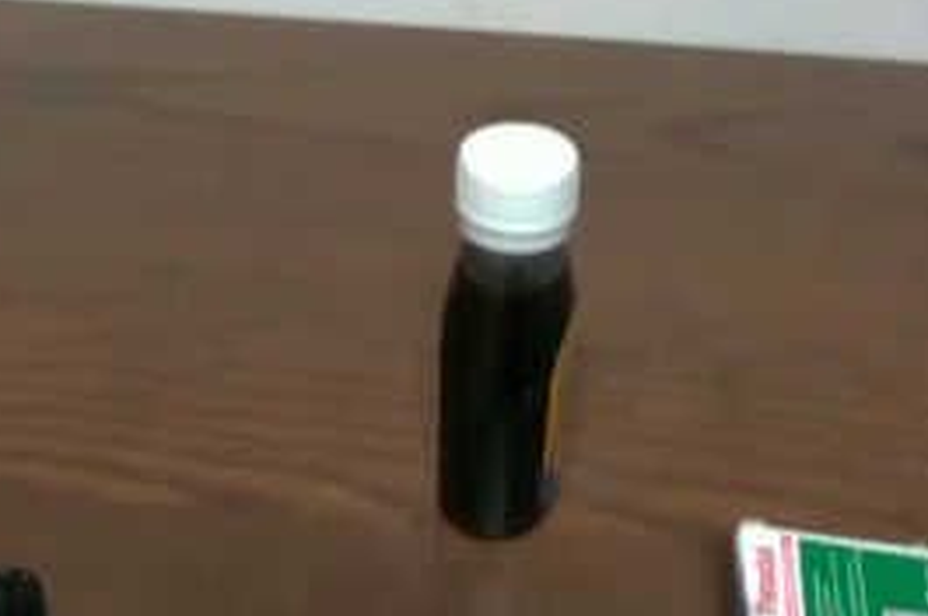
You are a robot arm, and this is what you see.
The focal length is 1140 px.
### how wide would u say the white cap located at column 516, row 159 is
Something like 1.1in.

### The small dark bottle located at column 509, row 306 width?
The small dark bottle located at column 509, row 306: about 1.3in.

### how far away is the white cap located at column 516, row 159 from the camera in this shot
10.7in.

